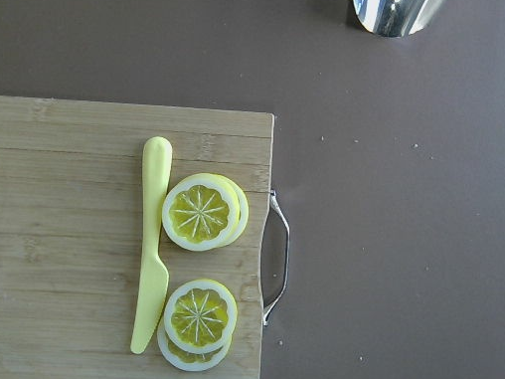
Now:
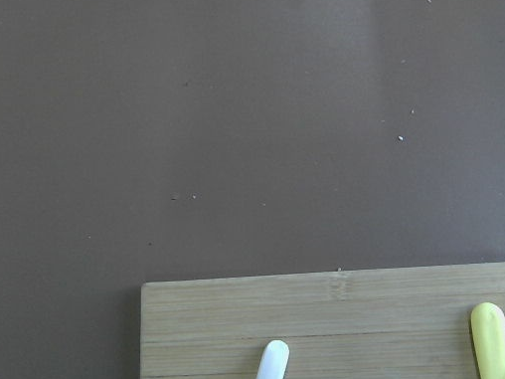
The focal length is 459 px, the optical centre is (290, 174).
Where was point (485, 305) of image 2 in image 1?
[156, 139]
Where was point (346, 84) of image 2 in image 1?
out of view
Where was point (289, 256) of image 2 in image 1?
[8, 82]
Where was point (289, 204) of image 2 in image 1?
[14, 35]
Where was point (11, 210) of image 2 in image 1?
out of view
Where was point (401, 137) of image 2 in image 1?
out of view
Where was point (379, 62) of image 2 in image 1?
out of view
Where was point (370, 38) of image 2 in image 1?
out of view
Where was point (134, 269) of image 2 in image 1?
out of view
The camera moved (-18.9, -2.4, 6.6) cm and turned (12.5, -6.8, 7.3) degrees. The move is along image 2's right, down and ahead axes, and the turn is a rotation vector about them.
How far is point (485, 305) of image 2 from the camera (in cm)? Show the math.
Same point in image 1: (156, 139)
Lens distortion: small
With the camera's turn undone = (156, 139) rotated by (-12.5, 6.8, -7.3) degrees = (215, 253)
Parallax in x = 215 - 485 = -270 px
Pixels from centre = 215 - 290 = -75 px
Depth = (focal length * move right - pixels from centre * move ahead) / parallax = (459 * (-18.9) - (-75) * 6.6) / (-270) = (-8675.1 - (-495)) / (-270) = -8180.1 / (-270) = 30.3 cm
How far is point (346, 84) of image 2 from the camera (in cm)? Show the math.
Same point in image 1: out of view, so can't triangulate
Estimated depth: about 36.9 cm
